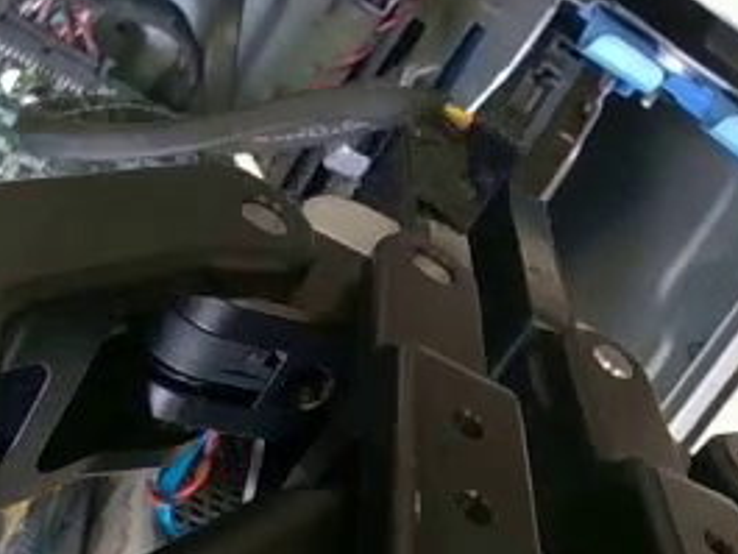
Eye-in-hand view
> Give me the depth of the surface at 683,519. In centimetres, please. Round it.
9
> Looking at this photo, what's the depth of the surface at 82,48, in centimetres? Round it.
32
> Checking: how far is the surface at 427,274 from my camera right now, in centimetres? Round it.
12
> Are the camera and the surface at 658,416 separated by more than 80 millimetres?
Yes
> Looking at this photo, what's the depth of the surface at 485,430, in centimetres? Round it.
9
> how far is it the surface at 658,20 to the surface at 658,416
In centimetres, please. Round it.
11
